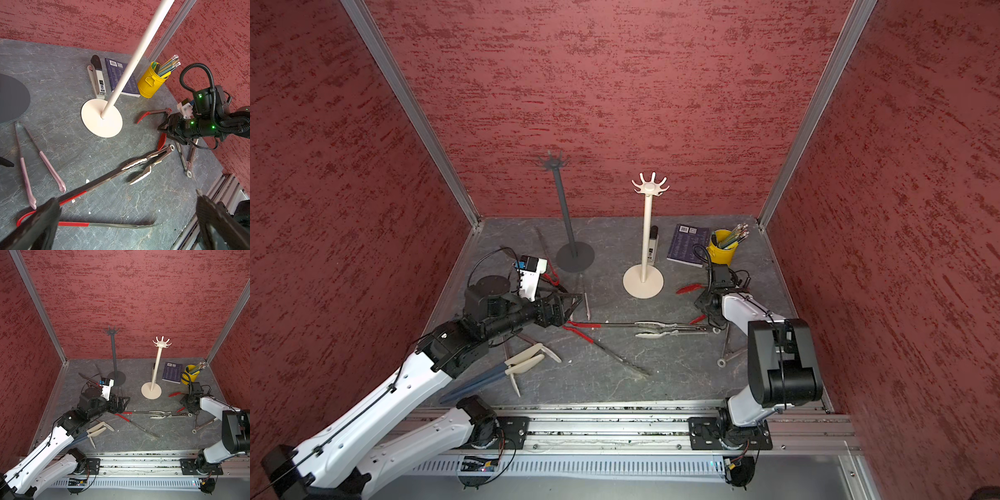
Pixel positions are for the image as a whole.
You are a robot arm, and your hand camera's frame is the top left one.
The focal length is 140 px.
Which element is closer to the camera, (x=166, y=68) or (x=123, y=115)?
(x=123, y=115)

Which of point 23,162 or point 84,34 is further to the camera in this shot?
point 84,34

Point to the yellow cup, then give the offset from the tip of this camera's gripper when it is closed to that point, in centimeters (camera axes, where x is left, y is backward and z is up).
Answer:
[150, 82], offset (-10.5, -48.3, 21.4)

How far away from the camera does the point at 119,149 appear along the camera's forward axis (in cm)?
43.3

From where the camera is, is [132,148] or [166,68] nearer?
[132,148]

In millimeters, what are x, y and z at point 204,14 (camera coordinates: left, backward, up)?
(-367, -632, 475)

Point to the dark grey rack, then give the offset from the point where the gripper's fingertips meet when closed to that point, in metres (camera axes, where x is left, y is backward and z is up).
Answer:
(5, 102), offset (0.287, -0.245, 0.101)

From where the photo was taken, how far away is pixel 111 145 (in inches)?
16.82

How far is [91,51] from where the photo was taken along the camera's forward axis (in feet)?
2.01

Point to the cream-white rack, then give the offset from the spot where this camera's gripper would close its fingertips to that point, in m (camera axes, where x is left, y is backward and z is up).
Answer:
(98, 125), offset (0.082, -0.340, 0.048)

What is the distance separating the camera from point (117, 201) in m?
0.35

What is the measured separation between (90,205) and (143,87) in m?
0.46

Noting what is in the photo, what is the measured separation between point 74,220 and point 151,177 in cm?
24.0

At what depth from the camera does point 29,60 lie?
437 millimetres

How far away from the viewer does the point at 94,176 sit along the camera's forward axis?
35.8 cm

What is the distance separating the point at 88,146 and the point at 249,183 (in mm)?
732

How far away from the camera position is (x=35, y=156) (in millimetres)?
317

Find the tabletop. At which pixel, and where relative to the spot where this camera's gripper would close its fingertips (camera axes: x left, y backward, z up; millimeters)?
(64, 64), offset (215, -401, 248)

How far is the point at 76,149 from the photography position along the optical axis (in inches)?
14.54

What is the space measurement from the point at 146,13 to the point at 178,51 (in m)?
0.26

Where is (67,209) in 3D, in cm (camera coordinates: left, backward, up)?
(12.0, -29.8, -16.5)
